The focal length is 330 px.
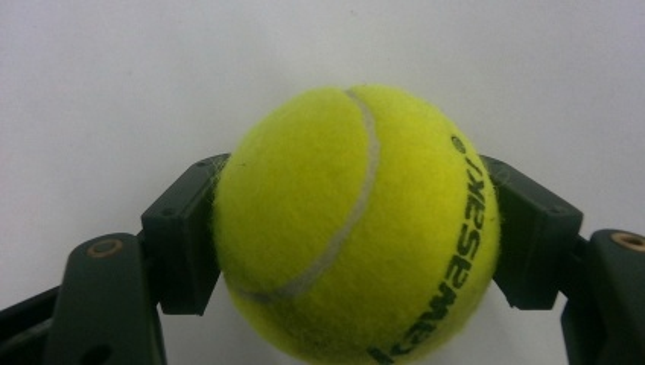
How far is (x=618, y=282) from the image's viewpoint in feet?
0.19

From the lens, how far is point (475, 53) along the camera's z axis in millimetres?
115

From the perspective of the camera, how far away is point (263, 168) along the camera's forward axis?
0.07m

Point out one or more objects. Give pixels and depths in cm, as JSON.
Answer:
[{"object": "tennis ball", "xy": [358, 228], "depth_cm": 6.2}]

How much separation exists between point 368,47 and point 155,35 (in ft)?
0.25

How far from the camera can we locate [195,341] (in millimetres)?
118

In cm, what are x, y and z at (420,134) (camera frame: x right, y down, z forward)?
(2.1, -1.0, 6.9)

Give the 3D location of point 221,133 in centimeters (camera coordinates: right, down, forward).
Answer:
(-3.6, -1.7, 11.7)

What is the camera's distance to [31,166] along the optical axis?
120mm

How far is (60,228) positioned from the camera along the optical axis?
0.12 meters

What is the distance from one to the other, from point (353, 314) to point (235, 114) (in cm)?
8.2

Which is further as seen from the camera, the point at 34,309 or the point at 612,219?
the point at 612,219

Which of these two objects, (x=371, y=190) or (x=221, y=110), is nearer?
(x=371, y=190)

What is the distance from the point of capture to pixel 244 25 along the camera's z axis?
0.12 meters

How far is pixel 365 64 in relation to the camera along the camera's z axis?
0.381 feet

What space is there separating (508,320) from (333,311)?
0.08m

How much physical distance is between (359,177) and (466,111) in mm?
71
